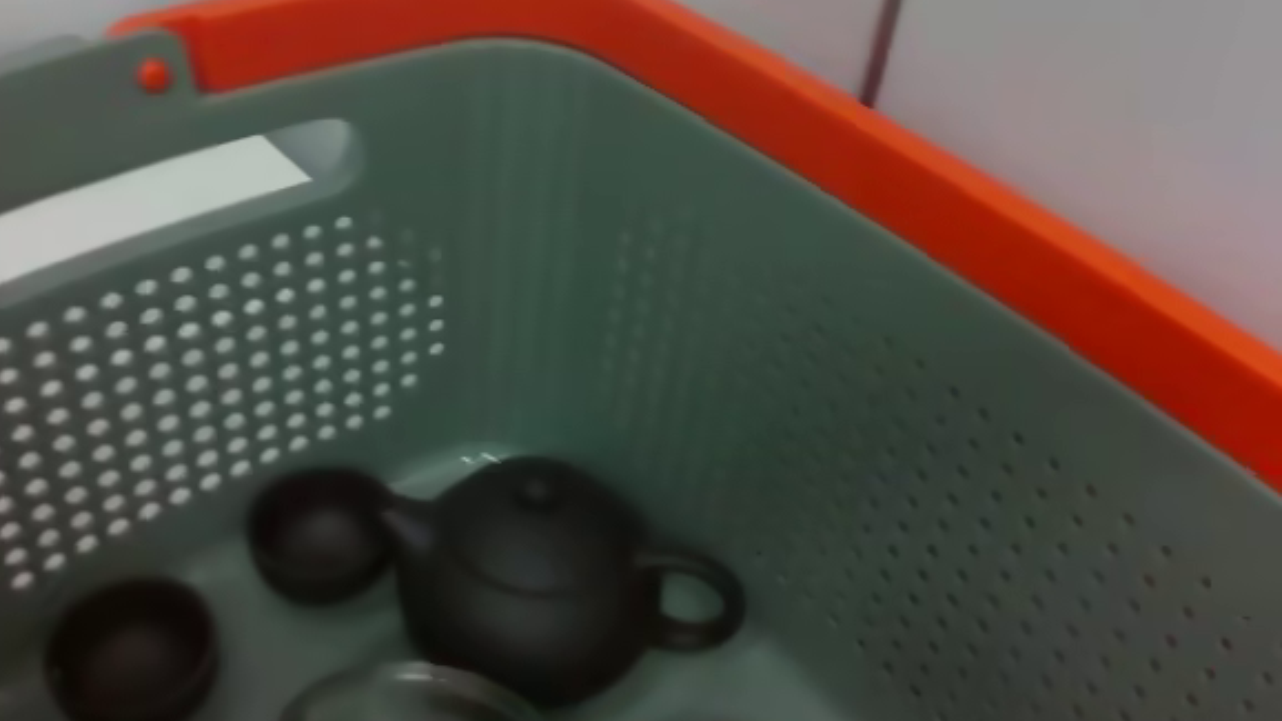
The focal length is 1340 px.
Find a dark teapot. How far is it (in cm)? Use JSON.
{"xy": [531, 569], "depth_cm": 39.1}
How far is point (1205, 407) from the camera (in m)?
0.291
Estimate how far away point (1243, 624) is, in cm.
30.0
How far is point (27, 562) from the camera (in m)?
0.393
